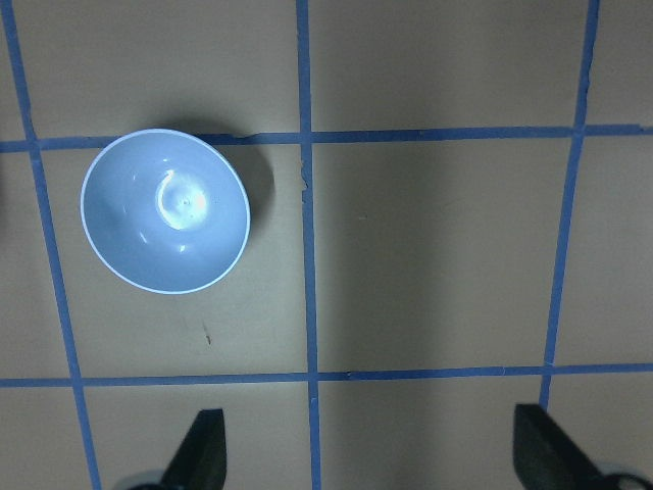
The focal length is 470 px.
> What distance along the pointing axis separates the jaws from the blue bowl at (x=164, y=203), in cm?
27.8 cm or so.
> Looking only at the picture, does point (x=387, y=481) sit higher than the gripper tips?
No.
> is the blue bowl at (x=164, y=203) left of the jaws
yes
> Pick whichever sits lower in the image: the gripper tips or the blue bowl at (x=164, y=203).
In the image, the gripper tips appear lower than the blue bowl at (x=164, y=203).
